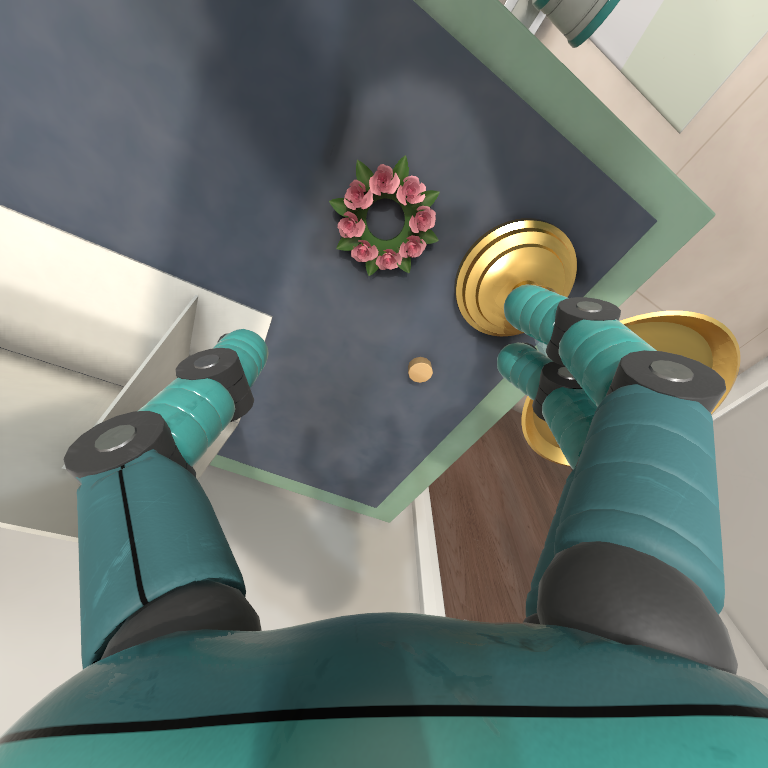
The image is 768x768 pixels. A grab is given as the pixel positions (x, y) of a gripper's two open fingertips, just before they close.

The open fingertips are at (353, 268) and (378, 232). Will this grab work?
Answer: Yes

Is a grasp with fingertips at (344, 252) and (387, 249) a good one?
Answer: No

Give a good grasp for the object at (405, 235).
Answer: [[327, 222], [375, 220]]

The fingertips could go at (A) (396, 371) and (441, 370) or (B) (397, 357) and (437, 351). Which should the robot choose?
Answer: A

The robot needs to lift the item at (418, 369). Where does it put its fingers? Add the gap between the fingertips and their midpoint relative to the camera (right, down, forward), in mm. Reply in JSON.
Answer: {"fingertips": [[400, 370], [439, 364]], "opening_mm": 52, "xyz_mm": [47, -22, 440]}

